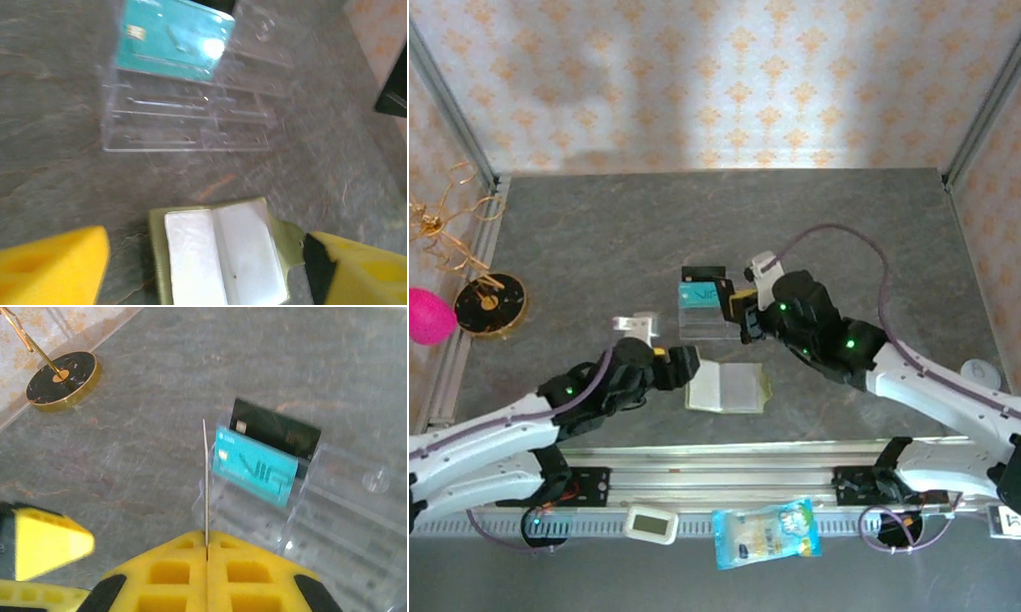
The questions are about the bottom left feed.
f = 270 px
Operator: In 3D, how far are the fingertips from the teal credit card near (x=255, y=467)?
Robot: about 0.178 metres
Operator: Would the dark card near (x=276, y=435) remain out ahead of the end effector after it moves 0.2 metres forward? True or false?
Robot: false
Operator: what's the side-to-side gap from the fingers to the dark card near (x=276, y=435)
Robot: right: 0.062 metres
